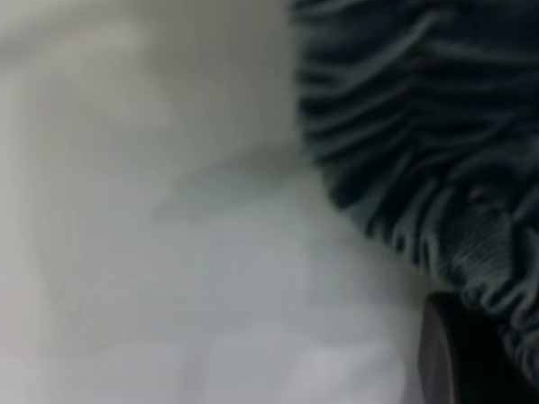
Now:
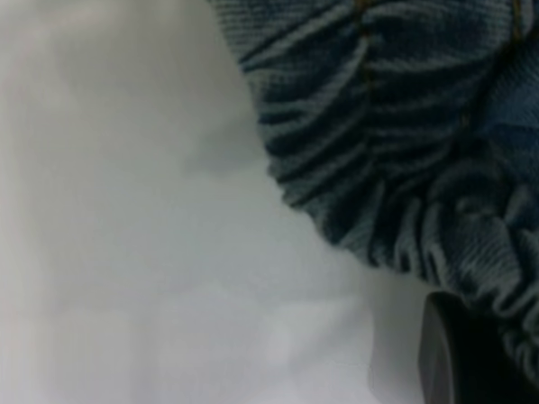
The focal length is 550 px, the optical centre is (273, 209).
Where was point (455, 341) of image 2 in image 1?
on the gripper
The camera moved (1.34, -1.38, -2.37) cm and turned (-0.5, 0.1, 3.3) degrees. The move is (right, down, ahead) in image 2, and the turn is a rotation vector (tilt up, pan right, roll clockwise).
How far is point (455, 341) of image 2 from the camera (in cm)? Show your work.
In image 1: it moves with the camera, so can't triangulate
Depth ~ 10.5 cm
